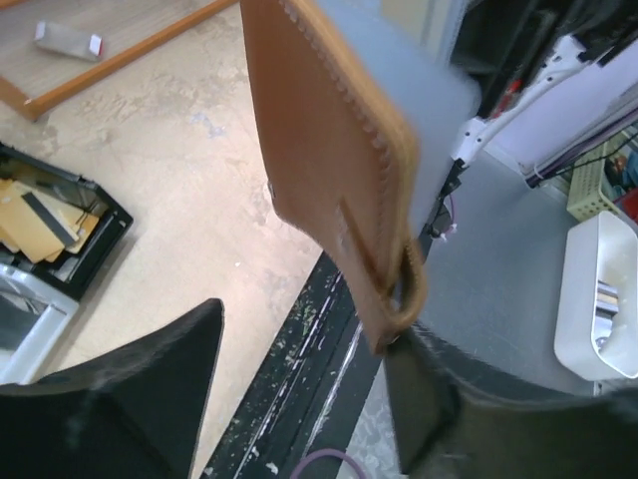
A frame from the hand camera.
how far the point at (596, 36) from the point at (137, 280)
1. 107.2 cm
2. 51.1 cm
2.
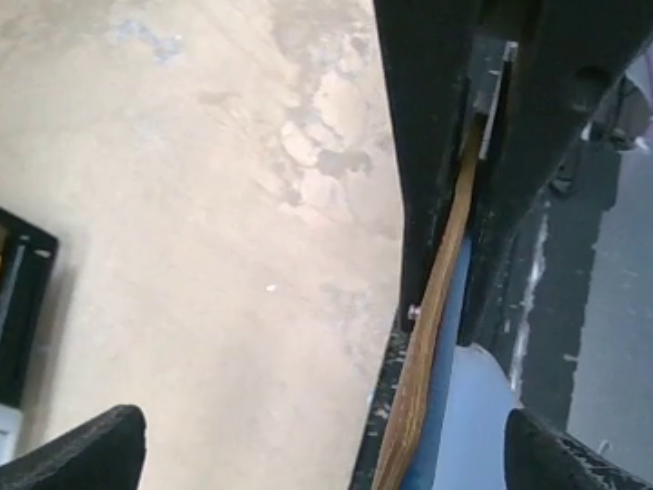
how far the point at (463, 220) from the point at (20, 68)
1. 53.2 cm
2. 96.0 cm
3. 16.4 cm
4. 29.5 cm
1.
